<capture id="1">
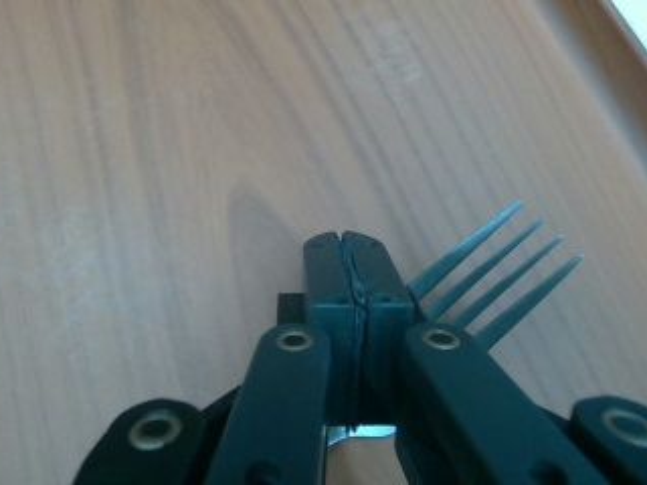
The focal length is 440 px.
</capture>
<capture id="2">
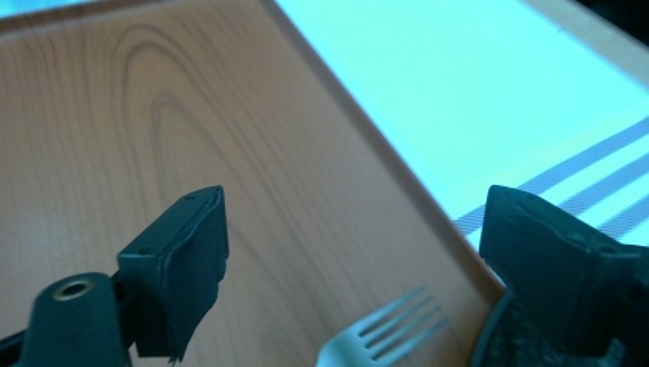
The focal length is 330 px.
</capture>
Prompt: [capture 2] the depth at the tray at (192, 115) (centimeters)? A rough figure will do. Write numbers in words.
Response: twenty-three centimetres

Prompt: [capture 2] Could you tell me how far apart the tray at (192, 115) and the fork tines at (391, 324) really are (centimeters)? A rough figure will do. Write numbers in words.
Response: nineteen centimetres

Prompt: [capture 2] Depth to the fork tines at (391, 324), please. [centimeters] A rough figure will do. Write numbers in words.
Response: seventeen centimetres

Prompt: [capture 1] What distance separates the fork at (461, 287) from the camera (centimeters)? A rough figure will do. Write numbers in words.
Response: eleven centimetres

